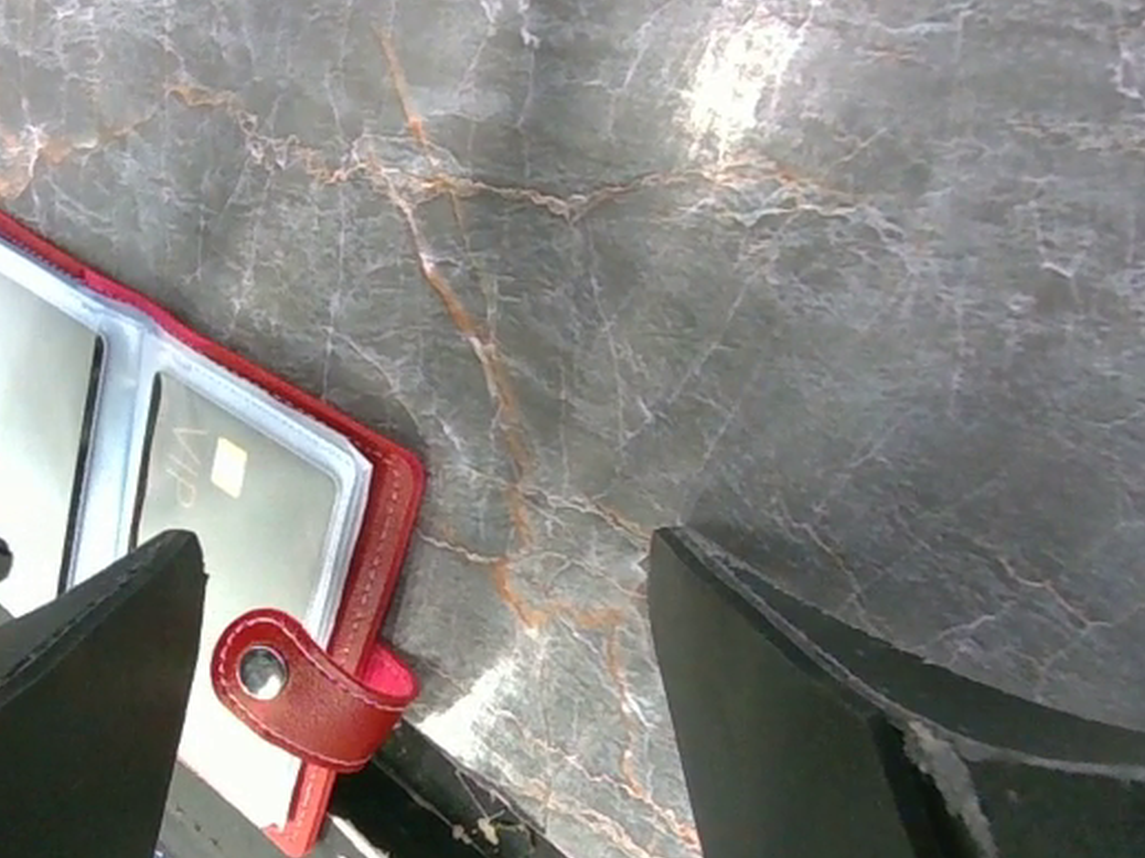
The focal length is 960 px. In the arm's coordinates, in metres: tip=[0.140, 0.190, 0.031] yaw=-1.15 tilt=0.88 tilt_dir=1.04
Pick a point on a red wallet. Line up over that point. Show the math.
Red wallet: pixel (318, 698)
Spot straight below the gripper: (508, 511)
Gap right in the image ≈ -0.026 m
Gap up in the image ≈ -0.034 m
Image right, in the arm's axes = (cos(yaw), sin(yaw)) = (cos(-1.15), sin(-1.15)) = (0.408, -0.913)
Image up, in the arm's axes = (-sin(yaw), cos(yaw)) = (0.913, 0.408)
Move = gap right × image right + gap up × image up = -0.026 × (0.408, -0.913) + (-0.034) × (0.913, 0.408) = (-0.042, 0.010) m
Target = tip + move = (0.140, 0.190) + (-0.042, 0.010) = (0.098, 0.200) m
Distance to move = √((-0.042)² + 0.010²) = 0.043 m
Lined up before moving (within 0.02 m)? 0.043 ≥ 0.02, so no
